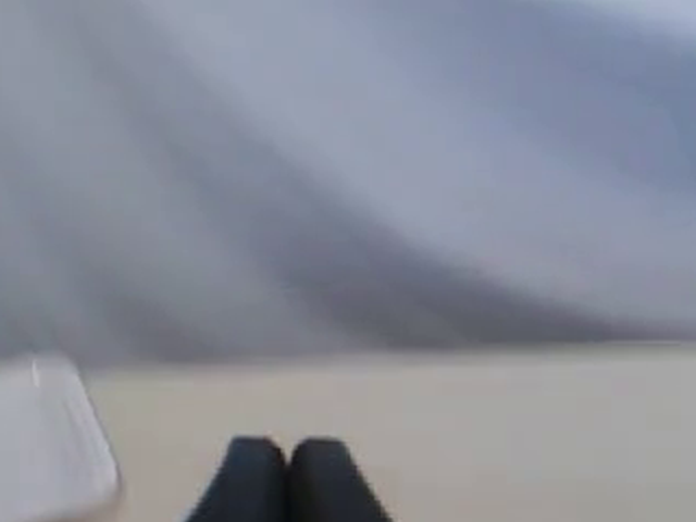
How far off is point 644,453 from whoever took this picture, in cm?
58.9 cm, roughly.

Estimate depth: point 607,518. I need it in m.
About 0.538 m from the camera.

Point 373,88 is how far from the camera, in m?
I'd say 1.095 m.

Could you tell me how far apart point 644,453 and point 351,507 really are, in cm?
approx 52.0 cm

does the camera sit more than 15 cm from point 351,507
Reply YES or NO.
NO

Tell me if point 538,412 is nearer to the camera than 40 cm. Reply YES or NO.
NO

